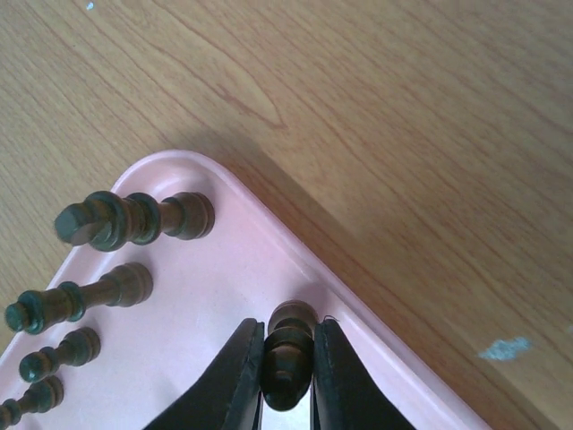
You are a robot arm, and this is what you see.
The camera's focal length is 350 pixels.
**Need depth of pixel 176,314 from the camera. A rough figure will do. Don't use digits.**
One hundred thirty-nine millimetres.

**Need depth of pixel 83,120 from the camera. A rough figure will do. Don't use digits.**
One hundred fifty-seven millimetres.

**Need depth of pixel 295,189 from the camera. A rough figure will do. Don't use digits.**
One hundred twenty-three millimetres.

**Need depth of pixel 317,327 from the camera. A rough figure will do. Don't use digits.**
Eighty-four millimetres.

